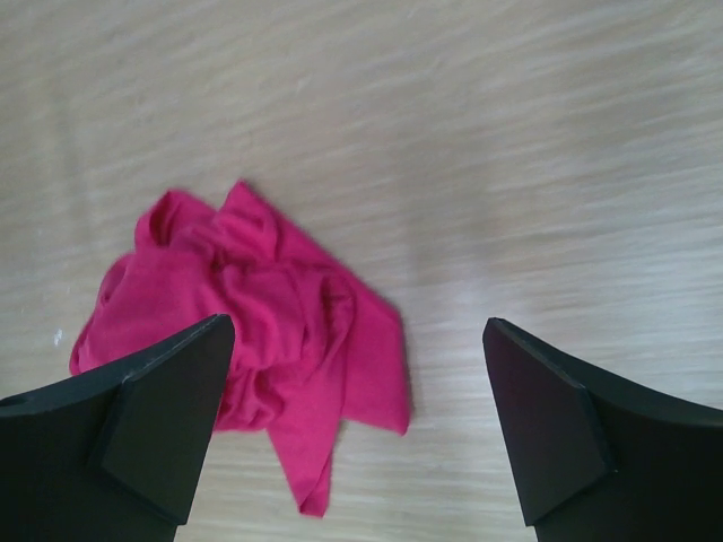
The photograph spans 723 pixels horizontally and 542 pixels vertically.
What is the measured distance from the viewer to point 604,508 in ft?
0.248

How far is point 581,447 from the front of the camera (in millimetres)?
82

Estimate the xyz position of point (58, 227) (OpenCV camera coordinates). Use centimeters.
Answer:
(-31.8, -4.5, 45.6)

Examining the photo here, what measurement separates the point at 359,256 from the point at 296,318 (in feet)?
0.218

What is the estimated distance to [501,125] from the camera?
29.1 cm

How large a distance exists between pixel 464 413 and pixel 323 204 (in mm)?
188

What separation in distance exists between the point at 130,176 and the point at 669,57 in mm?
428

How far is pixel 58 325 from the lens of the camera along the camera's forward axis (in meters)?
0.472

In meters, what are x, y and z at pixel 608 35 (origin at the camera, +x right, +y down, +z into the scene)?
(0.148, -0.142, 0.264)

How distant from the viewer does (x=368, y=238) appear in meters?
0.332

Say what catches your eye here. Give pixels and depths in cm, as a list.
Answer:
- magenta t-shirt (249, 328): 31.5 cm

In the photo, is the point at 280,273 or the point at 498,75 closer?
the point at 498,75

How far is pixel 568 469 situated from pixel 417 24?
0.301m

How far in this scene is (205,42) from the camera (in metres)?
0.367

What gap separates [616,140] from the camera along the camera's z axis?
0.268 metres

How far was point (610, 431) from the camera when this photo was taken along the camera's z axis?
0.073 metres

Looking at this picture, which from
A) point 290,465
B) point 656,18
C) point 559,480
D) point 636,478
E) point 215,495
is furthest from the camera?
point 215,495
